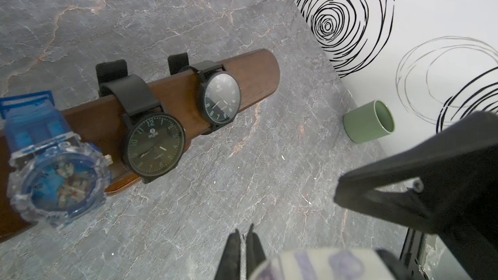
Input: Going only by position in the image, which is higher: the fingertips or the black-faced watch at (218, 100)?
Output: the black-faced watch at (218, 100)
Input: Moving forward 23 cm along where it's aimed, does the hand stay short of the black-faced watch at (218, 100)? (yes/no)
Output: no
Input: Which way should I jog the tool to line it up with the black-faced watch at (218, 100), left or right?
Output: left
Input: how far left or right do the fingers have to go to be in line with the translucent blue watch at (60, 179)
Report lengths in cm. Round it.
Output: left: 9
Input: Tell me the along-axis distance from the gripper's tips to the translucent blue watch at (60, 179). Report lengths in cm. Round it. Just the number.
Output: 2
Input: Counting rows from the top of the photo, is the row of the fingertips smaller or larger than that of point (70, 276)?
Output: smaller
